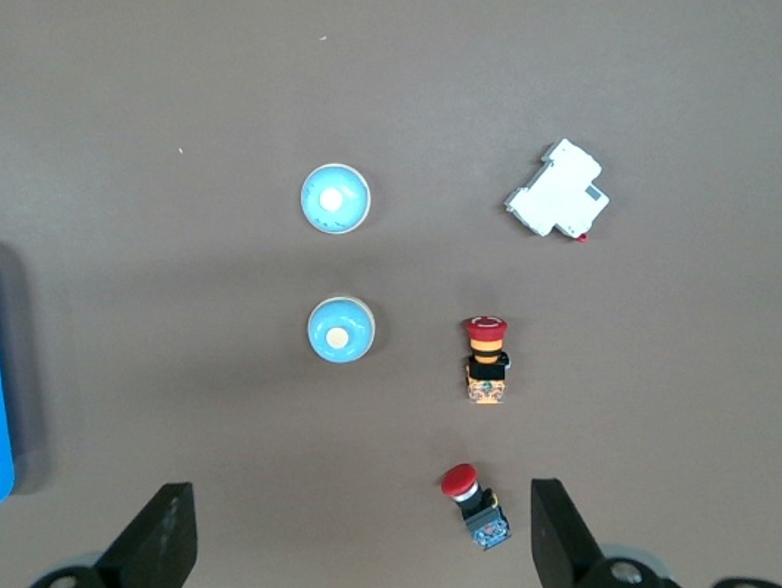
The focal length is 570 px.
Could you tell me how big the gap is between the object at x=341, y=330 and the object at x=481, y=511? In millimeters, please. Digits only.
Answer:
150
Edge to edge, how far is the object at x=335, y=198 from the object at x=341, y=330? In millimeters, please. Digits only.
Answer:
61
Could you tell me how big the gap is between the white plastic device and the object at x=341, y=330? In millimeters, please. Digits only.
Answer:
153
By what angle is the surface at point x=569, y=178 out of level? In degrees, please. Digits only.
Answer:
0
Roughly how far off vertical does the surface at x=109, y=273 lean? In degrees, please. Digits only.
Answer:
90
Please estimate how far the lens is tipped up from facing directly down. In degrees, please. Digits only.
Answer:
11
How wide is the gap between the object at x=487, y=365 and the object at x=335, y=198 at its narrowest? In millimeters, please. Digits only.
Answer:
133
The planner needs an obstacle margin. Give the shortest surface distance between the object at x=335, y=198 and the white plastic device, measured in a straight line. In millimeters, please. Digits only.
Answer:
119
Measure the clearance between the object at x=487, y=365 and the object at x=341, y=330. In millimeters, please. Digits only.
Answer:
84
